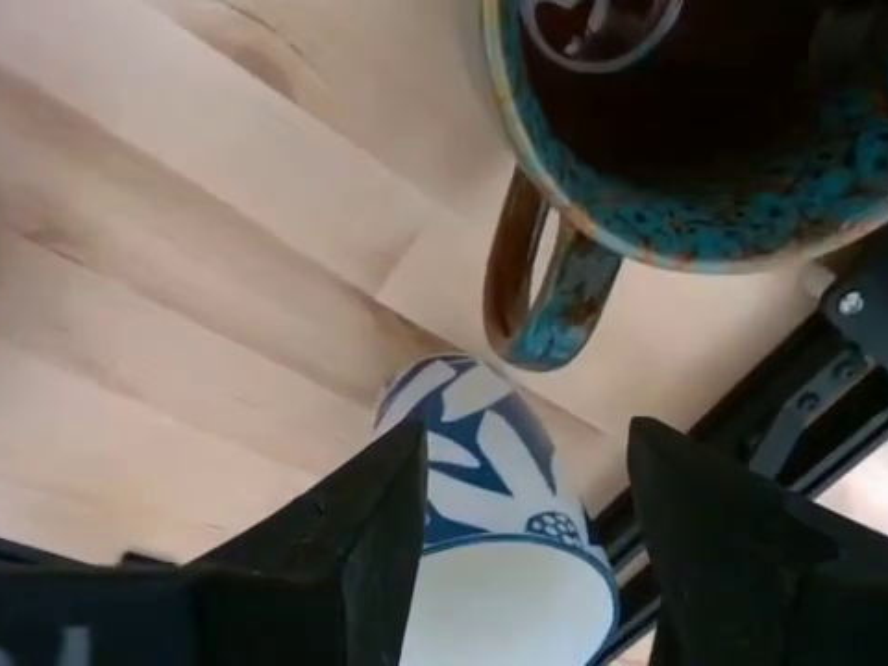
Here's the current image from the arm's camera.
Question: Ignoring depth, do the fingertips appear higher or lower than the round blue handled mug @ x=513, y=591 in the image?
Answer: In the image, the fingertips appear higher than the round blue handled mug @ x=513, y=591.

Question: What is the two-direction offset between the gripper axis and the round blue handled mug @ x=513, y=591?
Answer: You'd move 0.1 inches to the left and 2.5 inches down.

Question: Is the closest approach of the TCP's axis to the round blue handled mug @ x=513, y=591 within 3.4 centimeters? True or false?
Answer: false

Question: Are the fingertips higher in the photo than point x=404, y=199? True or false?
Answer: False.

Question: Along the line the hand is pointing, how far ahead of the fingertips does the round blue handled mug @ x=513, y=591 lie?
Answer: 1.1 inches along the approach axis.

